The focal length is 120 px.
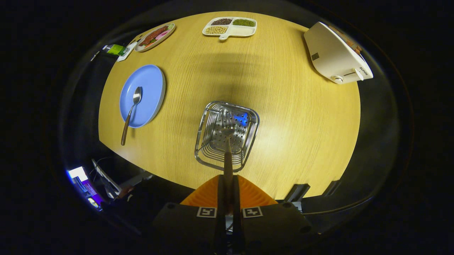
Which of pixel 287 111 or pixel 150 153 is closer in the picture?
pixel 287 111

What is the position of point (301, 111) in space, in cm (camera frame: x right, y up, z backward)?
(16.3, 5.3, -22.6)

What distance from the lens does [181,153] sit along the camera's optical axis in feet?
0.911

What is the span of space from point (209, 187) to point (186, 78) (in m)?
0.277

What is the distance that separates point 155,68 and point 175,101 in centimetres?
14.5

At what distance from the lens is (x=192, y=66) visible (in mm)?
243

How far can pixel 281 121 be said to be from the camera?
23.6 cm

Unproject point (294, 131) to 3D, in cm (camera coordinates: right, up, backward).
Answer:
(14.7, 0.3, -23.5)

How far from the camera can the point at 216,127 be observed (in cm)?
24.7

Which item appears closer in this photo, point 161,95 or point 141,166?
point 161,95

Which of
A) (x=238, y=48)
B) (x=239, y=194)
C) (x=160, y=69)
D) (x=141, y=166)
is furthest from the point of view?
(x=141, y=166)

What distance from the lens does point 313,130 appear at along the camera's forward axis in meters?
0.228

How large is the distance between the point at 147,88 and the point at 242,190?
367mm

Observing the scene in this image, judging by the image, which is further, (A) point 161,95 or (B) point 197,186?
(B) point 197,186

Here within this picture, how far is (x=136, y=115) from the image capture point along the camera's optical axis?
271 millimetres

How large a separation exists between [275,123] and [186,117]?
0.669ft

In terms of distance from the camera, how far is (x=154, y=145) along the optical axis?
0.937ft

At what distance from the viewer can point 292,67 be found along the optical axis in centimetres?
21.3

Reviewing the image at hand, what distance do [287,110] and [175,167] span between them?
1.086ft

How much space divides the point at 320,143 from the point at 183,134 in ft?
1.137

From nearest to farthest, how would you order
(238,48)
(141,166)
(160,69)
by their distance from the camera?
(238,48), (160,69), (141,166)

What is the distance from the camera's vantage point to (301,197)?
0.808 ft

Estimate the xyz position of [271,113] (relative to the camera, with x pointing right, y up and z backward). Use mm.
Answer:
(91, 46, -237)
